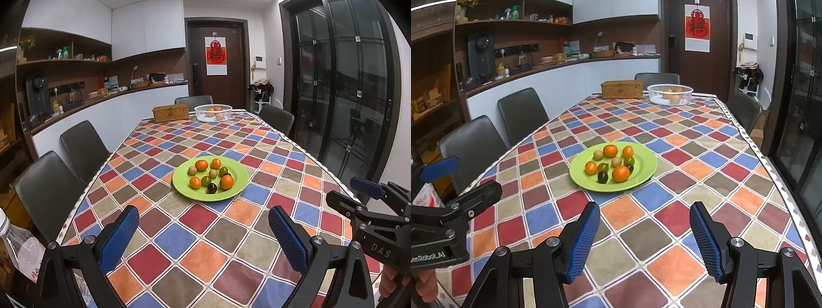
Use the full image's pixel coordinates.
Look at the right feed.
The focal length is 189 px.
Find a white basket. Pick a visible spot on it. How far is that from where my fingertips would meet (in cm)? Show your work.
Where the fingertips would meet: pixel (646, 206), depth ~ 12.9 cm
White basket: pixel (670, 94), depth ~ 94.0 cm
Ahead = object depth - fingertip depth = 94.0 - 12.9 = 81.1 cm
Right of the fingertips ~ 13.2 cm
Down from the fingertips ~ -34.7 cm
Straight-line distance = sqrt(ahead**2 + right**2 + down**2) = sqrt(81.1**2 + 13.2**2 + (-34.7)**2) = 89.2 cm
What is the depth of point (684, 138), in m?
0.634
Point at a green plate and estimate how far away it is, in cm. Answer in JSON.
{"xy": [645, 162], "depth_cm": 48.1}
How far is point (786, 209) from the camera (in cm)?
32.2
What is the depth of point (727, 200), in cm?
37.3
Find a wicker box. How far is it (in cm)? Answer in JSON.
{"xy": [622, 90], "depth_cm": 110.2}
